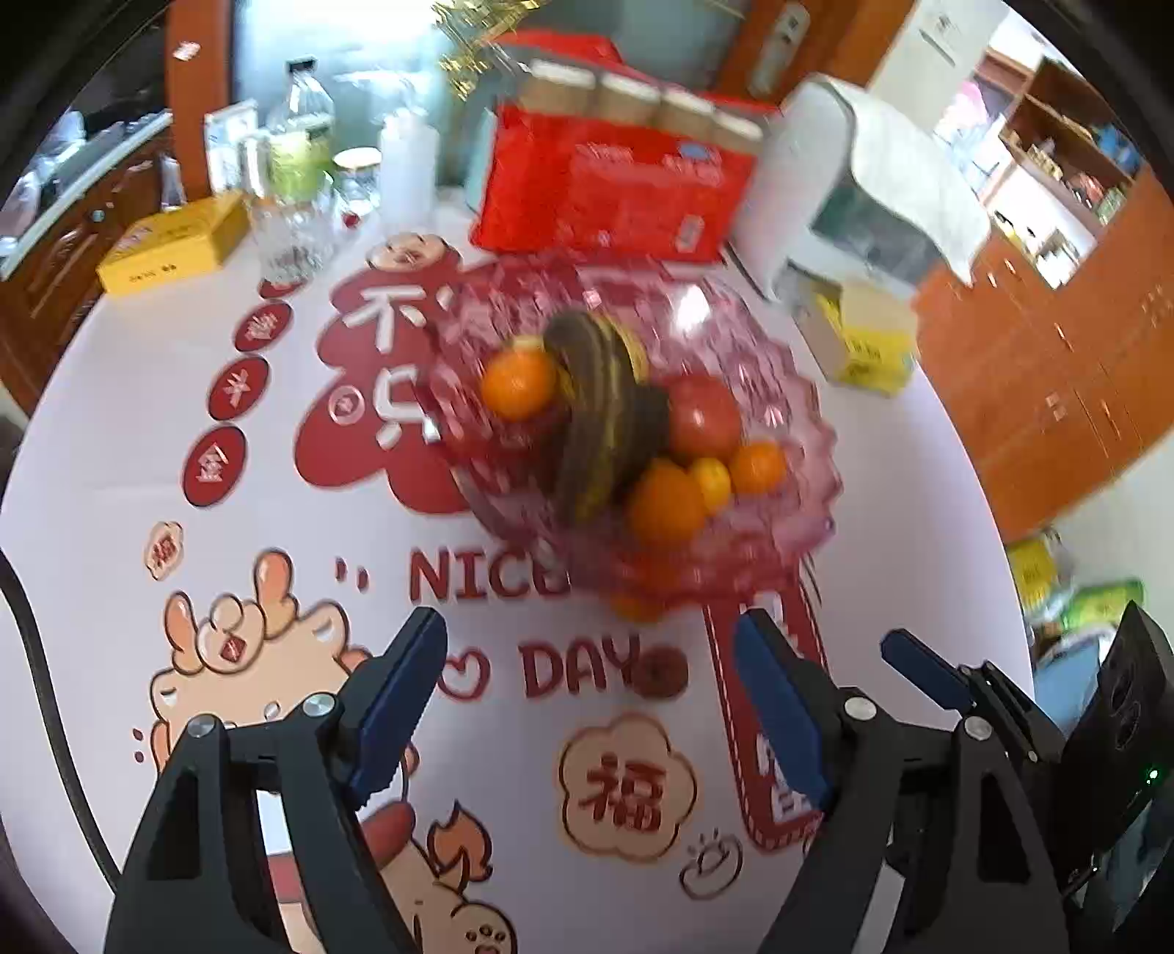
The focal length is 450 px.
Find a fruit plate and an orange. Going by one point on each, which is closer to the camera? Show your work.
Fruit plate: at (695, 326), depth ~ 34.0 cm
Orange: at (760, 465), depth ~ 26.4 cm
Comparison: 26.4 < 34.0
Answer: orange
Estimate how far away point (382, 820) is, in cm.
17.2
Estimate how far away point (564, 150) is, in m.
0.300
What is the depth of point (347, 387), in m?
0.283
